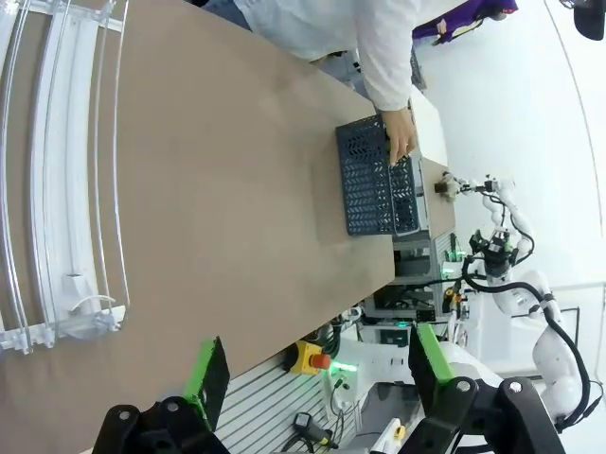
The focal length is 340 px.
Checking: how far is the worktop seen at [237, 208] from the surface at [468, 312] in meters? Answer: 2.93 meters
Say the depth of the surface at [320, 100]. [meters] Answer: 0.76 meters
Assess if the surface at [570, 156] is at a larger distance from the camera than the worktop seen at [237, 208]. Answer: Yes
